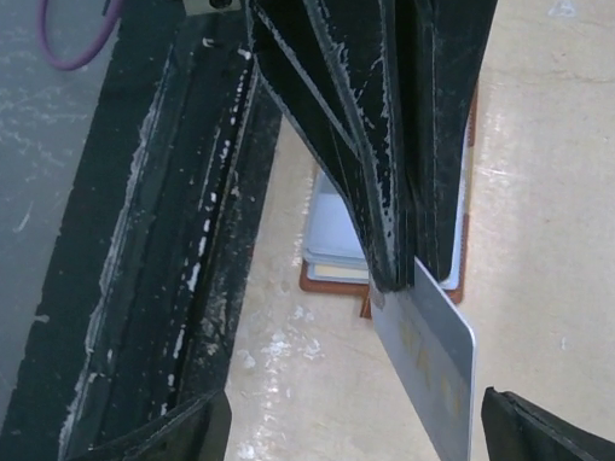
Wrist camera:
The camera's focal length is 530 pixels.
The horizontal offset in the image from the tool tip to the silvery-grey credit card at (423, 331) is eighteen millimetres right.
